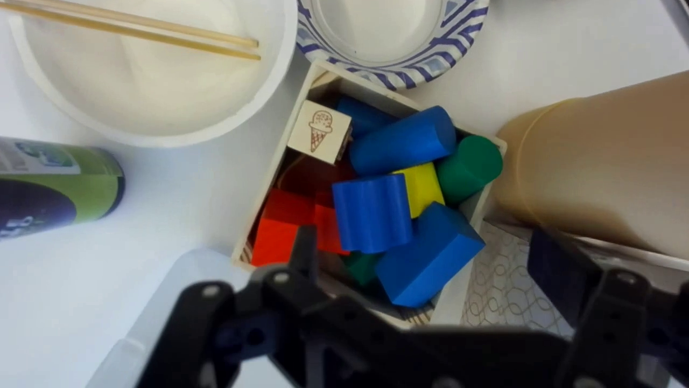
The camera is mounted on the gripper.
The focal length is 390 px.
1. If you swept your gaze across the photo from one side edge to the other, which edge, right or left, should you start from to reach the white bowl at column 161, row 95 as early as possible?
left
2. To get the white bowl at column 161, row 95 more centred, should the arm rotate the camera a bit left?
yes
